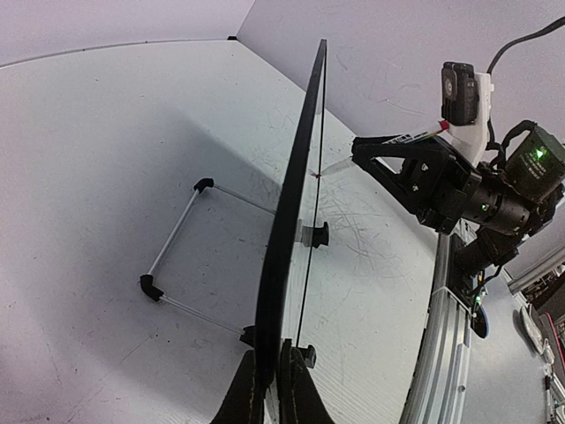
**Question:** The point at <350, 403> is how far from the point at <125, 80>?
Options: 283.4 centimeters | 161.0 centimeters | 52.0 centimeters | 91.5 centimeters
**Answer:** 52.0 centimeters

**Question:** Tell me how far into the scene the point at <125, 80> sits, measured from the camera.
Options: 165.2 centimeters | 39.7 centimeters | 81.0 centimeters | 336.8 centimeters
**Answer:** 39.7 centimeters

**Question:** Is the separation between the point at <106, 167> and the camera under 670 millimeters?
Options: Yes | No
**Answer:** Yes

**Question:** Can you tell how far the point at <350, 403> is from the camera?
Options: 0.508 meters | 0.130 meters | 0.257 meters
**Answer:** 0.257 meters

